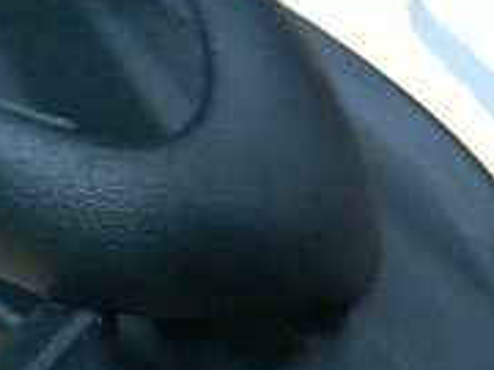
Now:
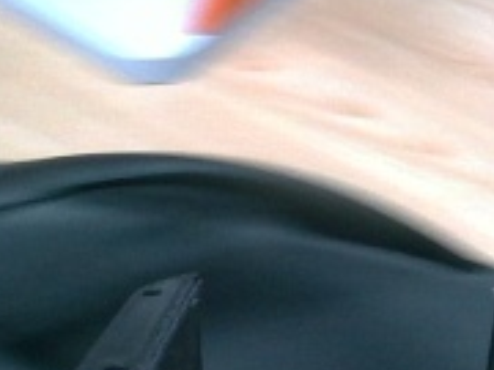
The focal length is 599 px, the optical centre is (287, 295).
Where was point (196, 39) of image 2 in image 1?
out of view
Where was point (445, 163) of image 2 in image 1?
out of view
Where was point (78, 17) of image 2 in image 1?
out of view
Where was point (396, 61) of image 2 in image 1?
out of view
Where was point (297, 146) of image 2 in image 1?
out of view
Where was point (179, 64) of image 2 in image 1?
out of view
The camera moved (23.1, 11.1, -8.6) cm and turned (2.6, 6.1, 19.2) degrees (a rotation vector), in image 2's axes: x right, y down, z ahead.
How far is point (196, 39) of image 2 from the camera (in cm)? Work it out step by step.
In image 1: out of view, so can't triangulate
Depth ≈ 24.6 cm
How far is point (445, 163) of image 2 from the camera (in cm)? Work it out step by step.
In image 1: out of view, so can't triangulate
Depth ≈ 24.2 cm
